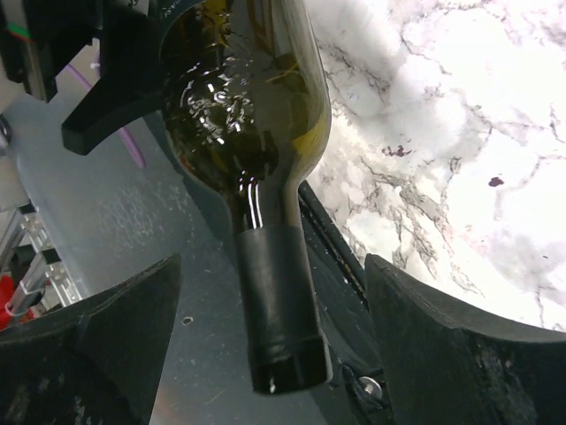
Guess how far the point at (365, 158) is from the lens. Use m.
Close to 0.324m.

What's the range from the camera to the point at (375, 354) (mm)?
Its depth is about 357mm.

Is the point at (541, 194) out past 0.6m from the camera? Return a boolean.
false

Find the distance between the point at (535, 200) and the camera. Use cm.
Somewhere near 26.2cm.

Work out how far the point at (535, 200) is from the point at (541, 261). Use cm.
approx 4.8cm

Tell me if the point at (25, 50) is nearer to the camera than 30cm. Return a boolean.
true

